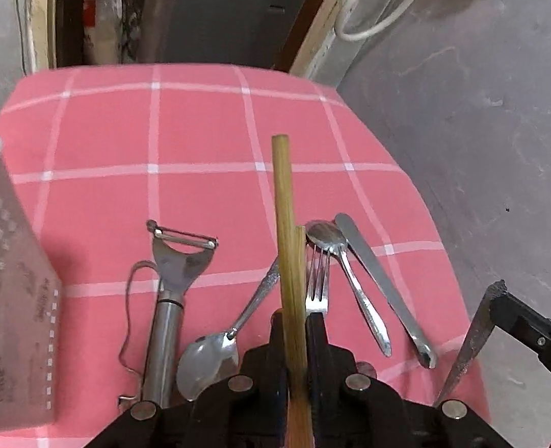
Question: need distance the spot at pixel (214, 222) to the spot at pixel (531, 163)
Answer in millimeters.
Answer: 589 millimeters.

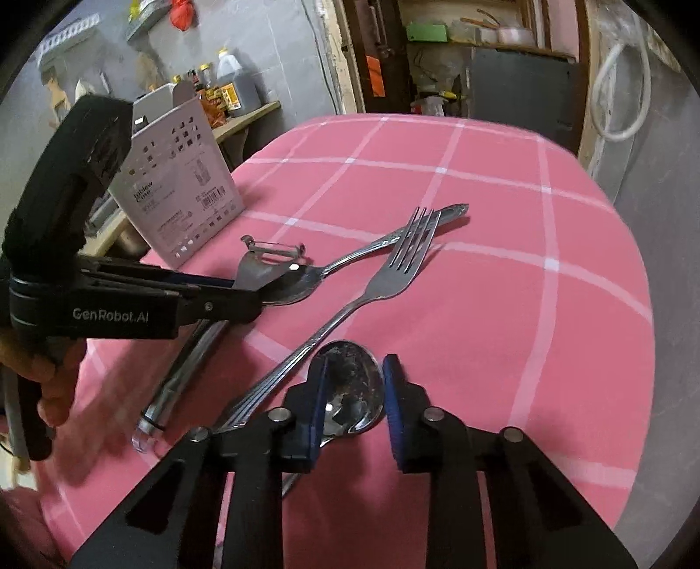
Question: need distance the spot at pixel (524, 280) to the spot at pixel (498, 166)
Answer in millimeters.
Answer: 150 millimeters.

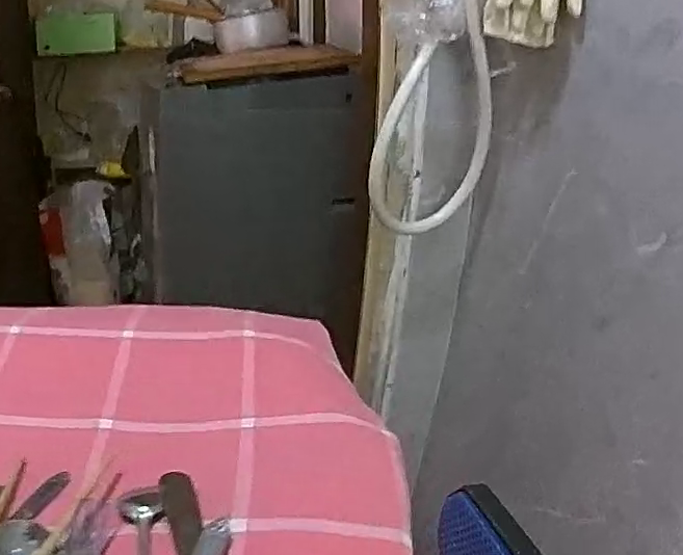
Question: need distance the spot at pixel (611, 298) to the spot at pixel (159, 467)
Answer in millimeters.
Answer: 513 millimeters.

